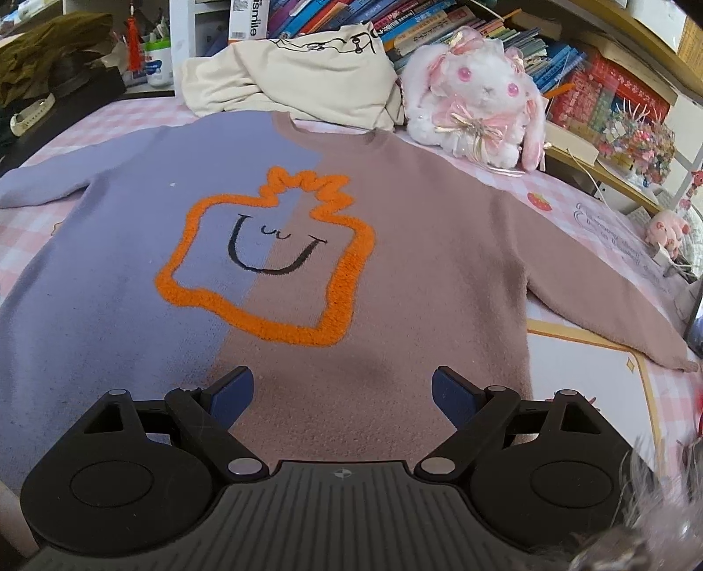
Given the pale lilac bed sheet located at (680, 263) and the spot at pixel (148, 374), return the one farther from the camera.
I don't see any pale lilac bed sheet in this image.
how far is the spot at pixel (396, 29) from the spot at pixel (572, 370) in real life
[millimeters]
Estimated: 513 mm.
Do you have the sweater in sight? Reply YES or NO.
YES
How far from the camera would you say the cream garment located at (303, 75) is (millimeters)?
The depth is 386 mm.
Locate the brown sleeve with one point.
(615, 303)
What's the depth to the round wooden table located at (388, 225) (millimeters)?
I can't spot any round wooden table.
